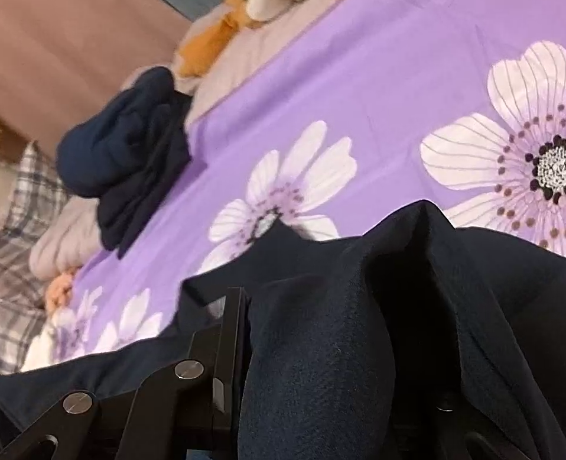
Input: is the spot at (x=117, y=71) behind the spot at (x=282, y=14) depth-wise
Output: yep
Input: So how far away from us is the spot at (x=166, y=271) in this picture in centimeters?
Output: Looks like 52.6 cm.
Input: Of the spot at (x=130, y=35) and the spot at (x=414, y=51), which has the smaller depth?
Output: Pretty sure it's the spot at (x=414, y=51).
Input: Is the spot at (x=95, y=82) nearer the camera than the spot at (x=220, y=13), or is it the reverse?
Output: The spot at (x=220, y=13), it seems.
